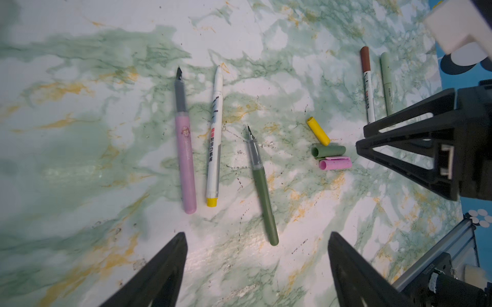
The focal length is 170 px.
If the arm on the image's left takes whichever of the two is further left, which does it take, the pink pen at (185, 159) or the dark green pen at (262, 186)? Answer: the pink pen
Does nudging the brown cap at (365, 59) toward the right edge of the picture mean closing in on the dark green pen at (262, 186) sideways? Answer: no
Suppose a sound pulse were emitted from the camera. Which would it hit sooner, the dark green pen at (262, 186) or the brown cap at (365, 59)? Answer: the dark green pen
If a tool sweeps the white pen at (214, 138) rightward in the camera image, does the white pen at (214, 138) get closer to the brown cap at (365, 59)? Answer: yes
With scissors working up from the picture's bottom, which of the dark green pen at (262, 186) or the brown cap at (365, 59) do they reach first? Answer: the dark green pen
A list sorted from nearest to farthest from the camera puts the pink pen at (185, 159) before the brown cap at (365, 59). Is that order wrong or correct? Answer: correct
